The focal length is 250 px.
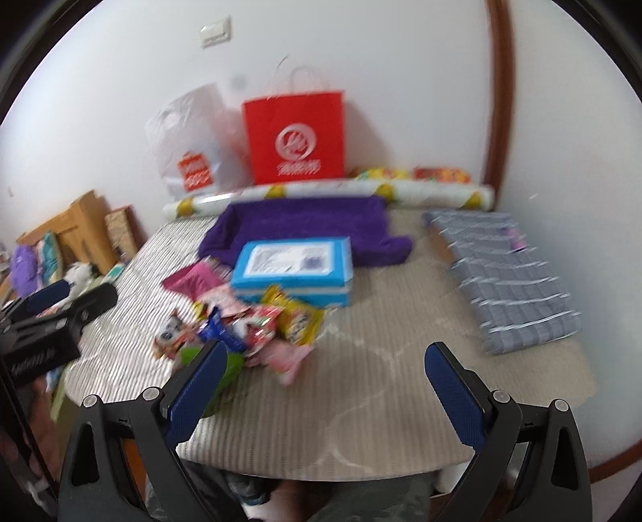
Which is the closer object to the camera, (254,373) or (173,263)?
(254,373)

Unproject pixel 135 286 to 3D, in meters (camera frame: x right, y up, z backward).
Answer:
(-0.387, -0.028, -0.392)

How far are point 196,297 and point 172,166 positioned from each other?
41.2 cm

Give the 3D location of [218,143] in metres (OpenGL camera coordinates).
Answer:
(-0.250, 0.299, -0.479)

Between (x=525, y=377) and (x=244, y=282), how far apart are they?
0.397 metres

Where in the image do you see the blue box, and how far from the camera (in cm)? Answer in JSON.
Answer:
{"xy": [293, 268], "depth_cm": 31.5}

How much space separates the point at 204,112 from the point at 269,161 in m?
0.203

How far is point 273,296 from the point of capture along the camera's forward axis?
0.290m

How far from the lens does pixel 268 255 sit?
0.340m

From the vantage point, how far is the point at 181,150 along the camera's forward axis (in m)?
0.470

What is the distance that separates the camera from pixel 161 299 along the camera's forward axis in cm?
36.3

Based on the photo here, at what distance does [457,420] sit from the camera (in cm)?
7.1

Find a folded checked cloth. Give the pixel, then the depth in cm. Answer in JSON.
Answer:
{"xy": [501, 273], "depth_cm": 33.4}

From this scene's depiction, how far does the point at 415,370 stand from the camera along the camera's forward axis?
0.259 meters

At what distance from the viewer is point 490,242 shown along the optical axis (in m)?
0.400

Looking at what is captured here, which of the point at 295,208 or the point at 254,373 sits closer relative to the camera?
the point at 254,373

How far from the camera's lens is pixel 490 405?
6.0 cm

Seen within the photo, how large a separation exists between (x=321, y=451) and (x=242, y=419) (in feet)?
0.299
